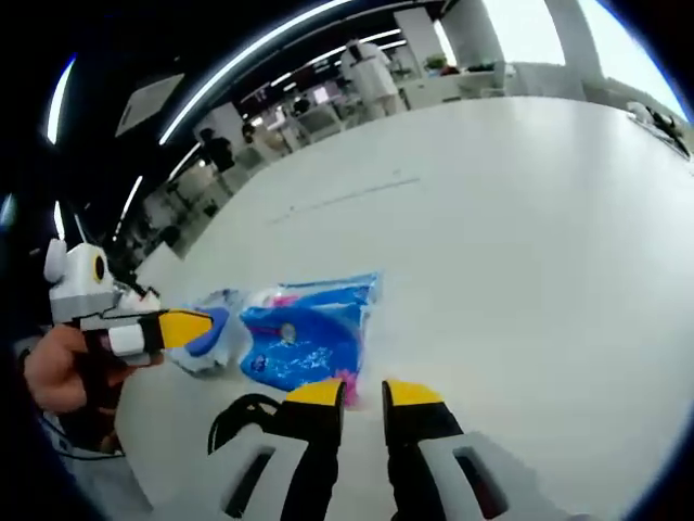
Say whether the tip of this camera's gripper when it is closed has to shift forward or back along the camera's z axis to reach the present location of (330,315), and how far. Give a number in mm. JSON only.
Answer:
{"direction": "forward", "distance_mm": 39}

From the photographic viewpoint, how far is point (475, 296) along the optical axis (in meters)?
0.153

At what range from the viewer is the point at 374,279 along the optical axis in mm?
202

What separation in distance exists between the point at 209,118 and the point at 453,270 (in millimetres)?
4321

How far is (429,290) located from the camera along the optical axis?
0.573 feet

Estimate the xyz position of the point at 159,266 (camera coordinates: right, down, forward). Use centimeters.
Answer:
(-157.5, -2.9, 133.6)

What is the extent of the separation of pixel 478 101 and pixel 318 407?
2.927ft

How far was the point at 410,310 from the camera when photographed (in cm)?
16.9

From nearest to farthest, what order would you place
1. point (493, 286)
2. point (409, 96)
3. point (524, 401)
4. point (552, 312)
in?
1. point (524, 401)
2. point (552, 312)
3. point (493, 286)
4. point (409, 96)

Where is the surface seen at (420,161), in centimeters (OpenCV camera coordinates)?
(10.5, -17.9, 33.8)

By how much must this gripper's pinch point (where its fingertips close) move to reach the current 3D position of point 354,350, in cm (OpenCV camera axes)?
(-1.3, 0.1, 2.8)

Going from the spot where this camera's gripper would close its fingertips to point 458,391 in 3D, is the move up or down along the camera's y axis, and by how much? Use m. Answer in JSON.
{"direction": "down", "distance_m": 0.018}

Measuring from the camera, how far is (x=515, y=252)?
16.0cm

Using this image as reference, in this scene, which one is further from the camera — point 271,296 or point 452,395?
point 271,296

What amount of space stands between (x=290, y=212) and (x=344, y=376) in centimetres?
33.3

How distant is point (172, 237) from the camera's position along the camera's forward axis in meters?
3.111

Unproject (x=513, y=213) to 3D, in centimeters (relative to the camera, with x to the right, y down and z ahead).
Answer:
(15.7, -5.7, 18.7)

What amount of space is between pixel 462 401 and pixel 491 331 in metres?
0.050

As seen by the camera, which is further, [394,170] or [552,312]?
[394,170]

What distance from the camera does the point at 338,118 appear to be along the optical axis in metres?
2.112

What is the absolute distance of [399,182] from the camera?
0.312 m

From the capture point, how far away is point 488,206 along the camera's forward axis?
207mm

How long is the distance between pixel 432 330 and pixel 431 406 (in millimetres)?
83

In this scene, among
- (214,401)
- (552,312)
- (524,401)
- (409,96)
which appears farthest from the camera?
(409,96)

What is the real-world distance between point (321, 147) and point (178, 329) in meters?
0.770

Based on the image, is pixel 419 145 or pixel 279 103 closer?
pixel 419 145

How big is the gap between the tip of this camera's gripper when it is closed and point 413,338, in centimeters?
3.9
